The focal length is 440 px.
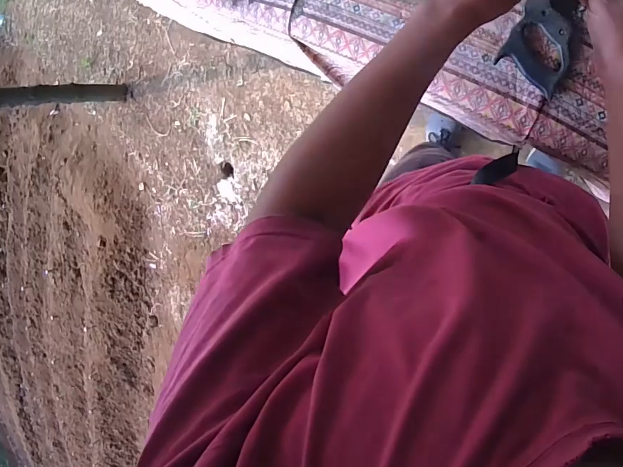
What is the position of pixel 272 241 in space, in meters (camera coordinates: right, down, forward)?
(-0.029, 0.006, 0.319)

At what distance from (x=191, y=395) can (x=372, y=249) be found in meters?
0.266

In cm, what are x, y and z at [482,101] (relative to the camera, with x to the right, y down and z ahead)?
(24.9, -19.7, 59.5)

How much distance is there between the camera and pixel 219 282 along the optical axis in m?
0.312

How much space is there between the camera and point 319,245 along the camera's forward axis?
12.66 inches

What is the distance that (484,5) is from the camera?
32.9 cm

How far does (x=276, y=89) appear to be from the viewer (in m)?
1.562

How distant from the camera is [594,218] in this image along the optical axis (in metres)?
0.416

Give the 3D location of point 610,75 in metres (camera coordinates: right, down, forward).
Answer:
(0.268, -0.145, 0.313)

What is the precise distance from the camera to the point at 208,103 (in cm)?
172.9

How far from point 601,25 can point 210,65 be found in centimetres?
161.6

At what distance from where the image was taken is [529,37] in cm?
52.6

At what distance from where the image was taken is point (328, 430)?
7.48 inches

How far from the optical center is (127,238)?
2.131m
